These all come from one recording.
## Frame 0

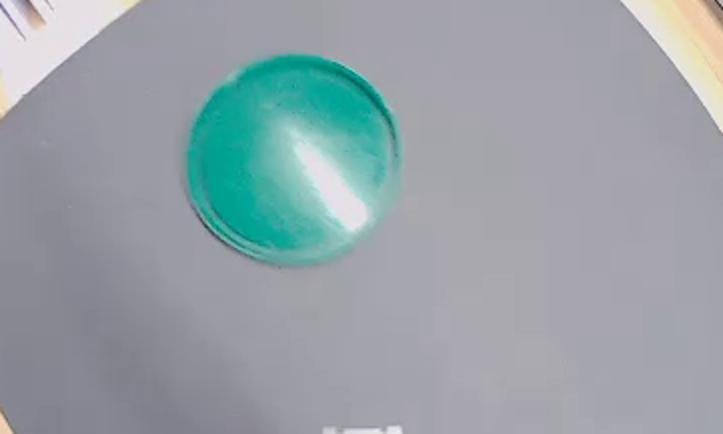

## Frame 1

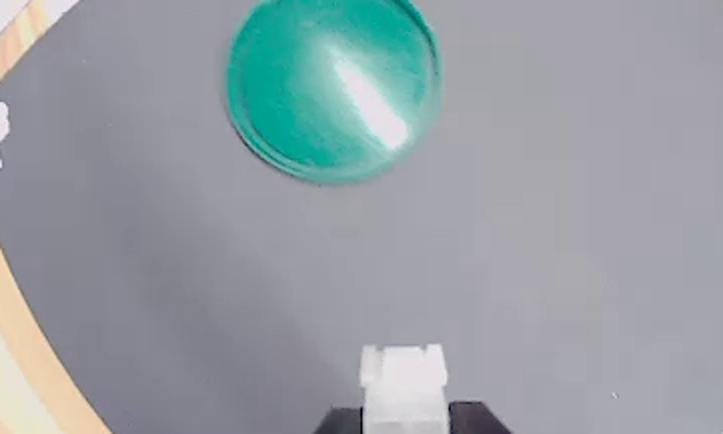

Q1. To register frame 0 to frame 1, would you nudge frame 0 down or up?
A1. up

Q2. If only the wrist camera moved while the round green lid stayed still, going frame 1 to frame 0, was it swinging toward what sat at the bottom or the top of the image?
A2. the top

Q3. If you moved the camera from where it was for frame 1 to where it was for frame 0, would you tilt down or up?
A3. up

